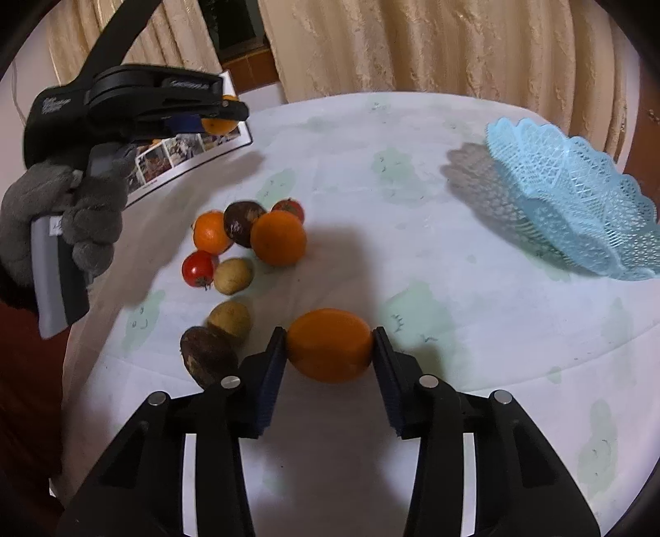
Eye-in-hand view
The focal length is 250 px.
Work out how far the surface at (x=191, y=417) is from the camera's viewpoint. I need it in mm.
Depth: 63 millimeters.
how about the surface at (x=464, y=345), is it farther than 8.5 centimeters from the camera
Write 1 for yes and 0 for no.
1
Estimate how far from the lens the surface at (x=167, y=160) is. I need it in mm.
I'd estimate 348 millimeters.
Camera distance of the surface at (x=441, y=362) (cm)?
12 centimeters, roughly.
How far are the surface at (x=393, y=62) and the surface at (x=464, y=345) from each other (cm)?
The distance is about 73 centimeters.
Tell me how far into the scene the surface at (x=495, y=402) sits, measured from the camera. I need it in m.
Depth: 0.06 meters.
